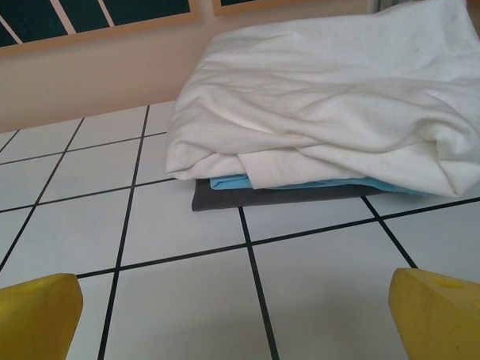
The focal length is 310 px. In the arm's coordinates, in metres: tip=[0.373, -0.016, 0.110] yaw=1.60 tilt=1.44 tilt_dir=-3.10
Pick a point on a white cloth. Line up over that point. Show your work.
White cloth: at (371, 95)
Going straight down, the gripper lands: below the image
Gap right in the image ≈ 0.092 m
Gap up in the image ≈ 0.136 m
Image right, in the arm's axes = (cos(yaw), sin(yaw)) = (cos(1.60), sin(1.60)) = (-0.029, 1.000)
Image up, in the arm's axes = (-sin(yaw), cos(yaw)) = (-1.000, -0.029)
Move = gap right × image right + gap up × image up = 0.092 × (-0.029, 1.000) + 0.136 × (-1.000, -0.029) = (-0.139, 0.088) m
Goal = tip + move = (0.373, -0.016) + (-0.139, 0.088) = (0.234, 0.072) m
Distance to move = √((-0.139)² + 0.088²) = 0.165 m
Lined up to begin with (within 0.02 m)? 0.165 ≥ 0.02, so no
